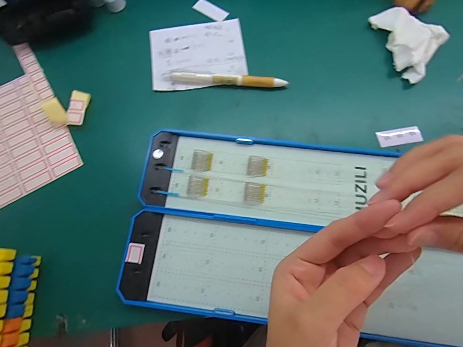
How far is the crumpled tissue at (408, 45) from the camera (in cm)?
31.4
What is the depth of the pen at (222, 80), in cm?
31.2
